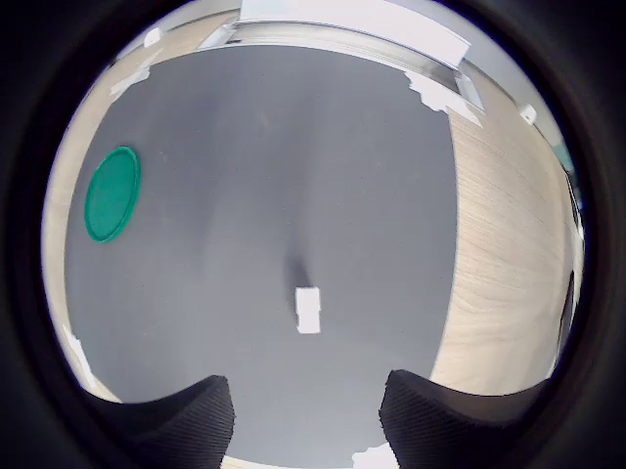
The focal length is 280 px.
1. Let me know whether the spot at (189,60) is farther from the camera than 10 centimetres. (Y/N)
Y
2. Say how far the spot at (189,60) is from the spot at (289,333). Round it.
That's roughly 28 centimetres.
3. At what distance from the camera does the spot at (199,376) appear? Round it.
About 15 centimetres from the camera.
4. What is the depth value of the spot at (173,274)? Round it.
I'd estimate 16 centimetres.
5. How far away does the spot at (157,135) sit from the point where this was shot? Round it.
Maybe 17 centimetres.
6. What's the range from the camera to the spot at (317,437)? Round it.
16 centimetres.
7. Length of the straight line joining the spot at (173,274) and the spot at (317,437)? Round it.
~16 centimetres
